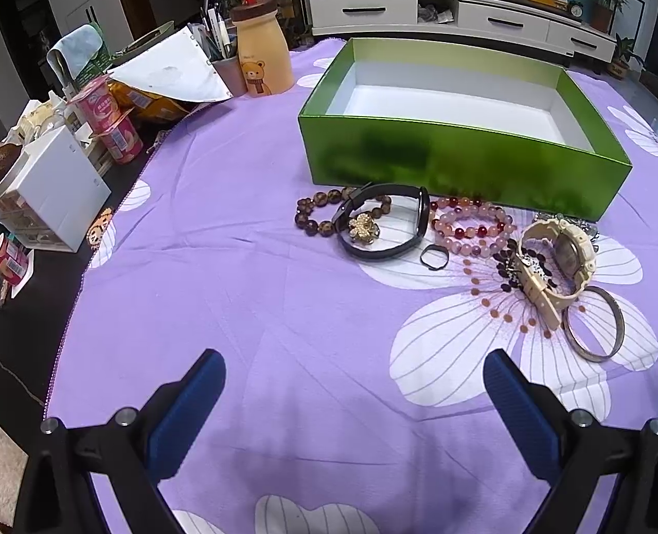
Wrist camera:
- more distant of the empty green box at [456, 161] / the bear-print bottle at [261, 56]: bear-print bottle
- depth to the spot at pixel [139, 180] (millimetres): 330
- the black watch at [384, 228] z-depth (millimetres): 242
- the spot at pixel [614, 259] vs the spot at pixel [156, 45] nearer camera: spot at pixel [614, 259]
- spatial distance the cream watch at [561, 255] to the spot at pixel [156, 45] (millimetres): 601
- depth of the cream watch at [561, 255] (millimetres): 192
